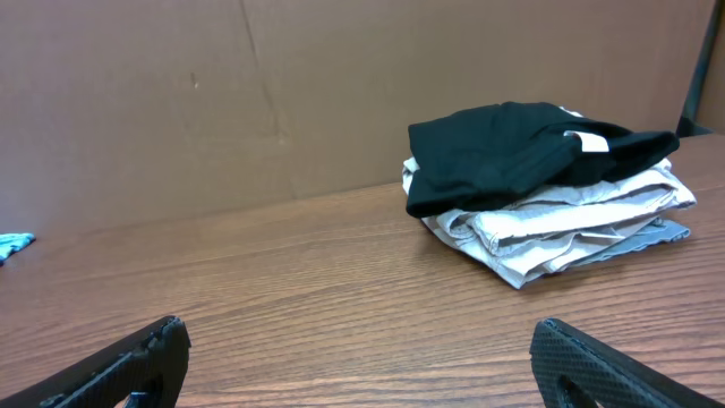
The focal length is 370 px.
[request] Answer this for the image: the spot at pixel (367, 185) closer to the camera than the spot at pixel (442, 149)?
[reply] Nope
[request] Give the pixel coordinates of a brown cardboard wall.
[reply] (228, 91)
